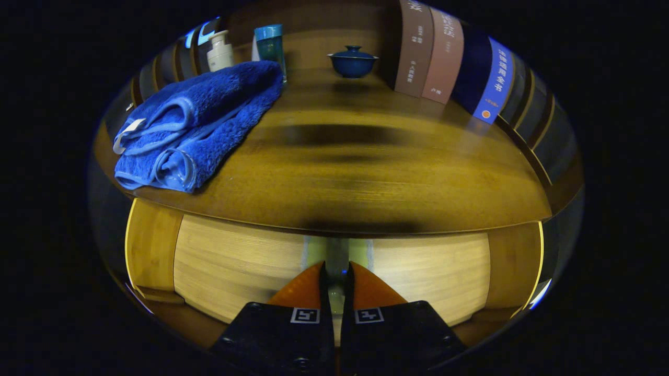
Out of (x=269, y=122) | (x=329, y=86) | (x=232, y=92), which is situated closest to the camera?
(x=232, y=92)

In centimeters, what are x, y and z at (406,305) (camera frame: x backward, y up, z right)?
(-6.2, -6.2, 3.3)

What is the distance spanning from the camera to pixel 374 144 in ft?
0.355

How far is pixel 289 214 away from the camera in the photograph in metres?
0.080

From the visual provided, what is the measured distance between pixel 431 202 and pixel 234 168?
12.2 centimetres

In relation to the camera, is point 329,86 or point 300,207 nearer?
point 300,207

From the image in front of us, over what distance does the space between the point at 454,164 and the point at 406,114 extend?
7.3 centimetres

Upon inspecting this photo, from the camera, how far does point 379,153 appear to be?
0.103 meters

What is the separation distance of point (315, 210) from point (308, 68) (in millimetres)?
306

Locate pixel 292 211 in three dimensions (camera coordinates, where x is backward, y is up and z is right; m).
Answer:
(-0.081, -0.009, -0.023)

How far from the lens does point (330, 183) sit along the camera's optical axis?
9.1cm

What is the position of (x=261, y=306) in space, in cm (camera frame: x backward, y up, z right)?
(-5.9, -6.2, -3.7)

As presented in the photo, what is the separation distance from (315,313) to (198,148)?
120 millimetres

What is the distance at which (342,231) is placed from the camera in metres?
0.077

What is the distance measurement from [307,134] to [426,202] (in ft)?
0.304

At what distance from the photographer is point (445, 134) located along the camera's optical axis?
0.397ft

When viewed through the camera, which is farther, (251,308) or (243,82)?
(243,82)

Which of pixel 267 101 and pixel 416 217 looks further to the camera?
pixel 267 101

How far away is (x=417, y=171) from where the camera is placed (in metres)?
0.097

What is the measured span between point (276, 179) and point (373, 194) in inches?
2.14

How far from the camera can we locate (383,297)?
0.077 metres

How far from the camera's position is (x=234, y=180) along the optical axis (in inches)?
3.57

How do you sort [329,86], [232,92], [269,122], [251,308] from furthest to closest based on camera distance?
[329,86]
[269,122]
[232,92]
[251,308]
